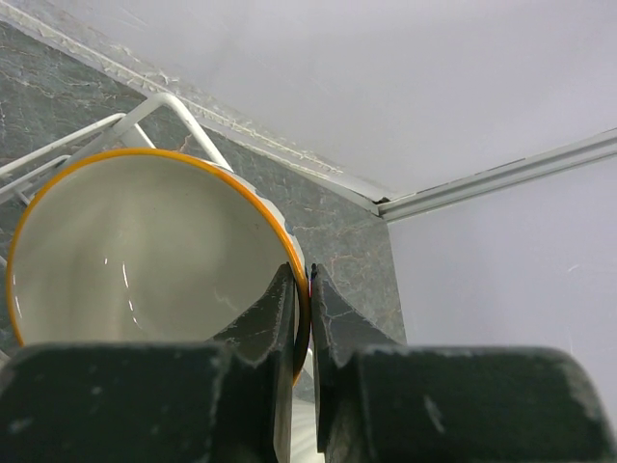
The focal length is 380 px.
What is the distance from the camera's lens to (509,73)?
0.359m

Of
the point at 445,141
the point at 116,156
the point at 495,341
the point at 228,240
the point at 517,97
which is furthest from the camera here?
the point at 495,341

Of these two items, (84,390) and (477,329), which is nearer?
(84,390)

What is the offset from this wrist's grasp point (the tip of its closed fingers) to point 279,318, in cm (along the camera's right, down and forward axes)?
(-0.5, 0.4, -5.9)

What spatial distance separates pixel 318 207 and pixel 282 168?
78 mm

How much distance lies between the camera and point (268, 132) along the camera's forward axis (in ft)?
1.325

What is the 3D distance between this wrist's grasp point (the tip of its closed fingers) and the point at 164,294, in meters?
0.063

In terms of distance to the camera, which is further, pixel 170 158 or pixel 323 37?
pixel 323 37

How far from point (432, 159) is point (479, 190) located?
14.0cm

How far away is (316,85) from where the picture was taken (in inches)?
13.38

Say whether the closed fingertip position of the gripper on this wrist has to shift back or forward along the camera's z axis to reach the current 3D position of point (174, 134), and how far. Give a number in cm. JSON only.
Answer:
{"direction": "forward", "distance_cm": 17.7}

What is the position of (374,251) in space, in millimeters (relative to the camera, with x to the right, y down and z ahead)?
(106, 30, 607)

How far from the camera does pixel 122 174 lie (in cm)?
13.3

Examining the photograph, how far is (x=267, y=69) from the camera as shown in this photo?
0.312 meters

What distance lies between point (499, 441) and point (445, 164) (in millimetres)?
582

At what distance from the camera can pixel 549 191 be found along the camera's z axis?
577mm

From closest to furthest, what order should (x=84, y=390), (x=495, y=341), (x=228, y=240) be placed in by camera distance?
(x=84, y=390) → (x=228, y=240) → (x=495, y=341)

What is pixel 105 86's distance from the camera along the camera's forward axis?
28.2cm

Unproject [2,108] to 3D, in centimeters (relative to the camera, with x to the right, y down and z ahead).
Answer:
(-18.2, -7.4, 22.2)

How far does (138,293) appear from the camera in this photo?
0.161 metres

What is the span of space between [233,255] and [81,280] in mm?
62

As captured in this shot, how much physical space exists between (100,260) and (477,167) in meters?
0.581

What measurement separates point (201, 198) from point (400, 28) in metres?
0.229

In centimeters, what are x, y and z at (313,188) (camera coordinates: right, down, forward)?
(0.7, -5.8, 49.8)

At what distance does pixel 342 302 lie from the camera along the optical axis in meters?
0.103

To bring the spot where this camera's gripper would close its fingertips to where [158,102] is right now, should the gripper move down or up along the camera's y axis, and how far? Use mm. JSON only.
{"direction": "up", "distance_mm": 68}

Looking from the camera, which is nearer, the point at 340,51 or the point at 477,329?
the point at 340,51
